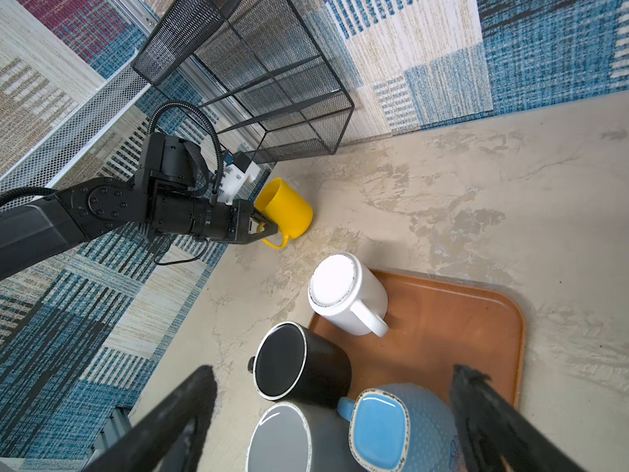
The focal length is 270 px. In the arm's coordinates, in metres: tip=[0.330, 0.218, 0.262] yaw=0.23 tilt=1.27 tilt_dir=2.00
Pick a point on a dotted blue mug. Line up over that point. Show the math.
Dotted blue mug: at (401, 431)
Spot straight below the gripper: (472, 449)
Error right in the picture ≈ -0.027 m
Error up in the picture ≈ 0.003 m
Picture right, in the arm's axes = (cos(yaw), sin(yaw)) = (cos(0.23), sin(0.23)) = (0.974, 0.228)
Picture up, in the arm's axes = (-sin(yaw), cos(yaw)) = (-0.228, 0.974)
Move = error right × picture right + error up × picture up = -0.027 × (0.974, 0.228) + 0.003 × (-0.228, 0.974) = (-0.027, -0.003) m
Goal = tip + move = (0.330, 0.218) + (-0.027, -0.003) = (0.303, 0.215) m
Length of the move = √((-0.027)² + (-0.003)²) = 0.027 m
Lined up before the move (within 0.02 m)? 0.027 ≥ 0.02, so no
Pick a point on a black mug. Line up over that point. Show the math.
Black mug: at (299, 367)
Spot straight below the gripper: (472, 449)
Error right in the picture ≈ -0.132 m
Error up in the picture ≈ 0.065 m
Picture right, in the arm's axes = (cos(yaw), sin(yaw)) = (cos(0.23), sin(0.23)) = (0.974, 0.228)
Picture up, in the arm's axes = (-sin(yaw), cos(yaw)) = (-0.228, 0.974)
Move = error right × picture right + error up × picture up = -0.132 × (0.974, 0.228) + 0.065 × (-0.228, 0.974) = (-0.143, 0.033) m
Goal = tip + move = (0.330, 0.218) + (-0.143, 0.033) = (0.187, 0.251) m
Length of the move = √((-0.143)² + 0.033²) = 0.147 m
Lined up before the move (within 0.02 m)? 0.147 ≥ 0.02, so no
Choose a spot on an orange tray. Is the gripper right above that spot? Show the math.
Orange tray: at (451, 323)
Spot straight below the gripper: (472, 449)
Error right in the picture ≈ 0.016 m, ignoring height (the point only appears left of the landing spot because of the viewpoint)
Error up in the picture ≈ 0.109 m
Picture right, in the arm's axes = (cos(yaw), sin(yaw)) = (cos(0.23), sin(0.23)) = (0.974, 0.228)
Picture up, in the arm's axes = (-sin(yaw), cos(yaw)) = (-0.228, 0.974)
Move = error right × picture right + error up × picture up = 0.016 × (0.974, 0.228) + 0.109 × (-0.228, 0.974) = (-0.009, 0.110) m
Goal = tip + move = (0.330, 0.218) + (-0.009, 0.110) = (0.321, 0.328) m
Length of the move = √((-0.009)² + 0.110²) = 0.110 m
Lined up (within 0.02 m)? 0.110 ≥ 0.02, so no
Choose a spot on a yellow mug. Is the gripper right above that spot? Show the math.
Yellow mug: at (281, 203)
Spot straight below the gripper: (472, 449)
Error right in the picture ≈ -0.200 m
Error up in the picture ≈ 0.344 m
Picture right, in the arm's axes = (cos(yaw), sin(yaw)) = (cos(0.23), sin(0.23)) = (0.974, 0.228)
Picture up, in the arm's axes = (-sin(yaw), cos(yaw)) = (-0.228, 0.974)
Move = error right × picture right + error up × picture up = -0.200 × (0.974, 0.228) + 0.344 × (-0.228, 0.974) = (-0.273, 0.289) m
Goal = tip + move = (0.330, 0.218) + (-0.273, 0.289) = (0.057, 0.507) m
Length of the move = √((-0.273)² + 0.289²) = 0.398 m
Lined up (within 0.02 m)? 0.398 ≥ 0.02, so no
